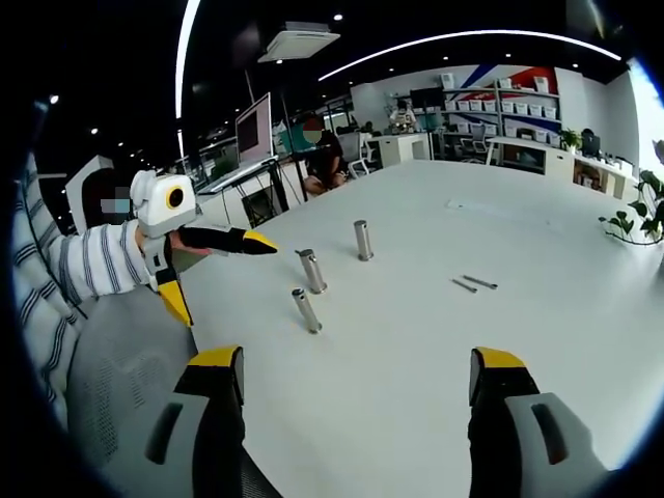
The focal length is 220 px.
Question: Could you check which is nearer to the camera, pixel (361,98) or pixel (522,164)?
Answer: Pixel (522,164)

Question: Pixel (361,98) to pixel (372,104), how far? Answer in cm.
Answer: Roughly 44.0 centimeters

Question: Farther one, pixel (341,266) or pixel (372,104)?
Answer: Pixel (372,104)

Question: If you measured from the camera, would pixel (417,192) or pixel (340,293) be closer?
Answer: Pixel (340,293)

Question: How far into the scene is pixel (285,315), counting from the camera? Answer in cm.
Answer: Roughly 28.6 centimeters

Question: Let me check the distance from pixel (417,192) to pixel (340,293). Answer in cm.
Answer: Roughly 43.7 centimeters

